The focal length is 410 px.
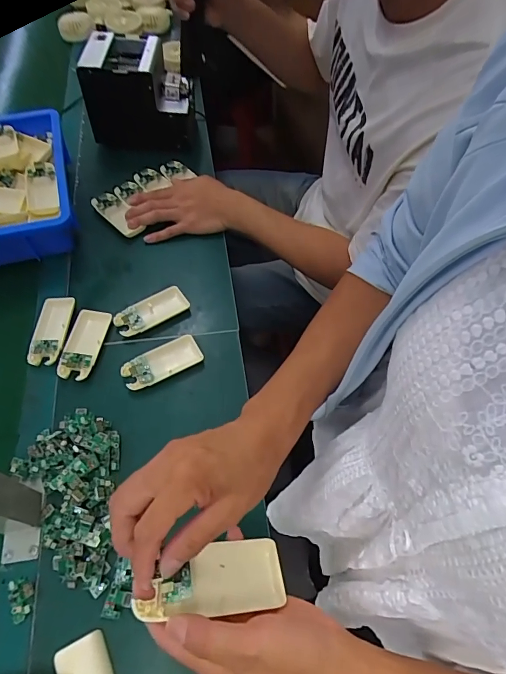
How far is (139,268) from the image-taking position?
25.66 inches

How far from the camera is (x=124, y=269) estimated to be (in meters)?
0.65

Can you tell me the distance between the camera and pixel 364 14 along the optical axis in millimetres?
525

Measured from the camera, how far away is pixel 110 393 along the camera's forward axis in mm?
533

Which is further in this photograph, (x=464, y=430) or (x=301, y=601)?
(x=301, y=601)

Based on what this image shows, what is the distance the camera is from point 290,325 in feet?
2.92

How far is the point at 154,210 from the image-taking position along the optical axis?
0.69 metres

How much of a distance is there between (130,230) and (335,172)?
376mm

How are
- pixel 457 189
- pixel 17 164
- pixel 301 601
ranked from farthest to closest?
pixel 17 164 > pixel 301 601 > pixel 457 189

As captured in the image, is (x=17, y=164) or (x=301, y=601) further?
(x=17, y=164)

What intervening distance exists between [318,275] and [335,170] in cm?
20.5

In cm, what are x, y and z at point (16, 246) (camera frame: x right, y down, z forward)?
(-36.4, -13.9, 63.0)

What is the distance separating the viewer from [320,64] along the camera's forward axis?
2.620 feet

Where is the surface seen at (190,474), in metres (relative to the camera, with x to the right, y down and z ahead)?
(-0.039, 0.085, 0.251)

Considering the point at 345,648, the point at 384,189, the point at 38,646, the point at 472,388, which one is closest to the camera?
the point at 472,388

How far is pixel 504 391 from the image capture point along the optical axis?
157 millimetres

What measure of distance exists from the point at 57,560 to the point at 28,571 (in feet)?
0.12

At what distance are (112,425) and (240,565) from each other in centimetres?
27.5

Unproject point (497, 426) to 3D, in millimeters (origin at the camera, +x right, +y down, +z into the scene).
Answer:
(94, 34, 158)

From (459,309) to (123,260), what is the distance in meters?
0.58

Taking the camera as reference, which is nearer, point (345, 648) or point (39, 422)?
point (345, 648)

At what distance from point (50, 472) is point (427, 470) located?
1.427 ft

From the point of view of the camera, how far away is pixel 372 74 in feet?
1.73
